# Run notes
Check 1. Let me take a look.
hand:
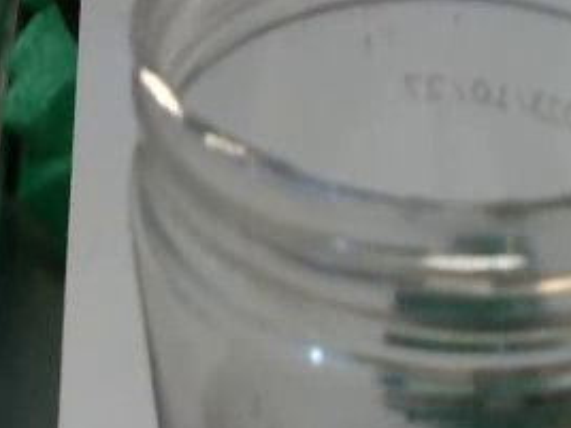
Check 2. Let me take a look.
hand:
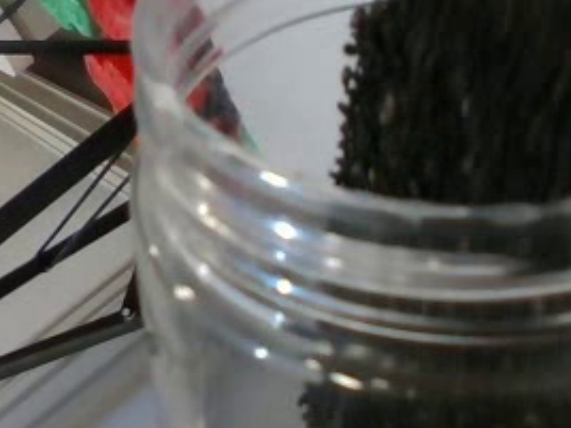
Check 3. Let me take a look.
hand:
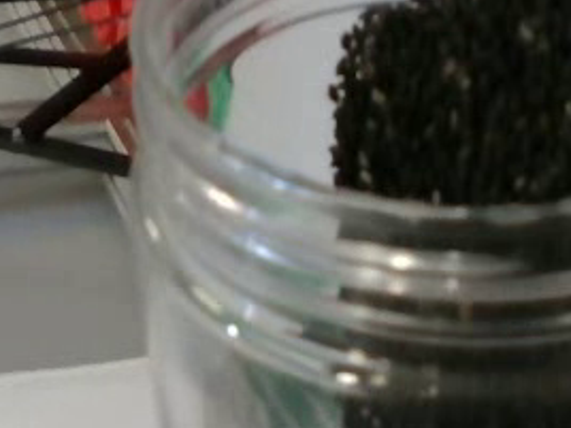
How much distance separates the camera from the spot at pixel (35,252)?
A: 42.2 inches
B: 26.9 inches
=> A
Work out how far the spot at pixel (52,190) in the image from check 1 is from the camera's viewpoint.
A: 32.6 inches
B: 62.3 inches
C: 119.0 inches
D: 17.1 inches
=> A
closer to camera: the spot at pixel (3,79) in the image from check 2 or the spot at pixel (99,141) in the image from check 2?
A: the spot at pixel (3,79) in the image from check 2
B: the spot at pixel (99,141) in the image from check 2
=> B
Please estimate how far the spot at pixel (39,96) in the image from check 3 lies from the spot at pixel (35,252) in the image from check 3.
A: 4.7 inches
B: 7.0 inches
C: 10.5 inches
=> B
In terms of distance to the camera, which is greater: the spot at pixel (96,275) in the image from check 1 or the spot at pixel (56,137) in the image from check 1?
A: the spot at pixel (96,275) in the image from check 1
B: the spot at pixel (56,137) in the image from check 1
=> B
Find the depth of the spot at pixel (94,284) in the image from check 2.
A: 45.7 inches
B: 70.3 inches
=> A
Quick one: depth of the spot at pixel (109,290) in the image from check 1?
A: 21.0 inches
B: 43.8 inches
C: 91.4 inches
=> A
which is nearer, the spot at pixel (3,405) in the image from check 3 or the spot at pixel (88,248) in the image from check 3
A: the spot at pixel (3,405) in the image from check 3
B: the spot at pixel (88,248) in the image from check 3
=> A
